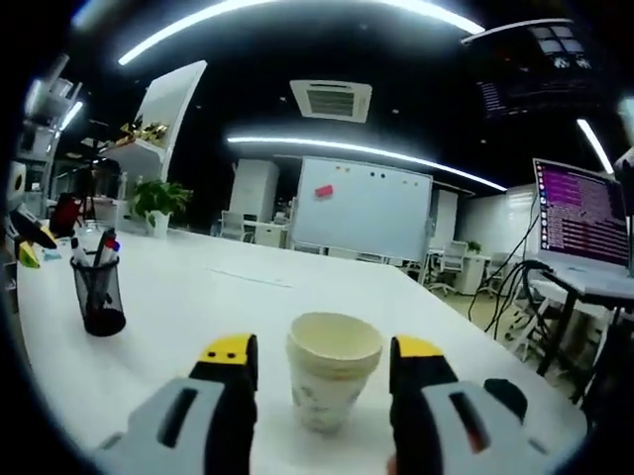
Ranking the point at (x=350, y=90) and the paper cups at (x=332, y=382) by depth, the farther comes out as the point at (x=350, y=90).
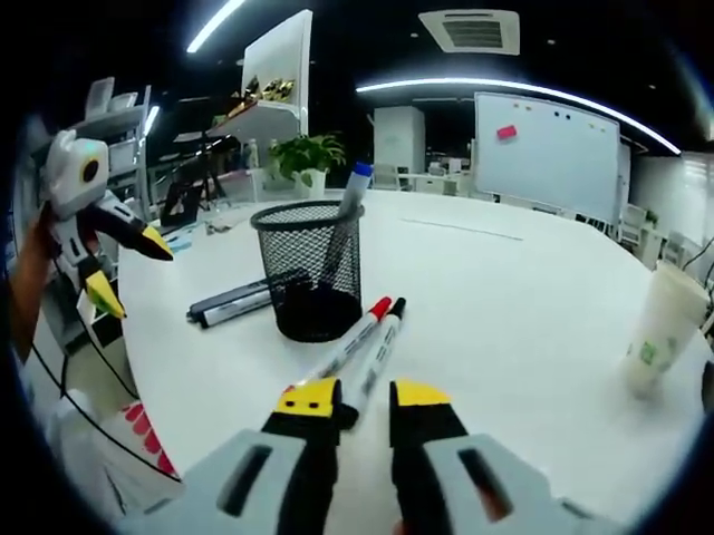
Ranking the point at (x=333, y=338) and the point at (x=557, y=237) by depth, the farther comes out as the point at (x=557, y=237).
